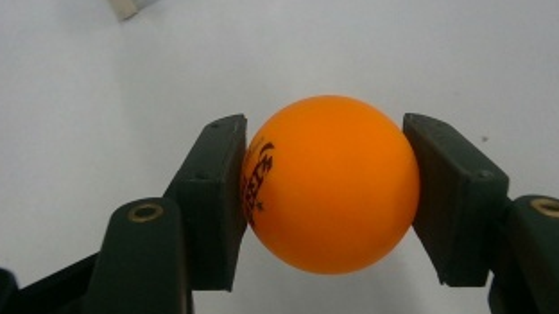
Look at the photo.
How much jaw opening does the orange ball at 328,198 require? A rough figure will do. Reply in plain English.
The physical width of the orange ball at 328,198 comes out to 4cm.
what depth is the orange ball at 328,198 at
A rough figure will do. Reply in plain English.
From the lens, the orange ball at 328,198 is about 8cm away.
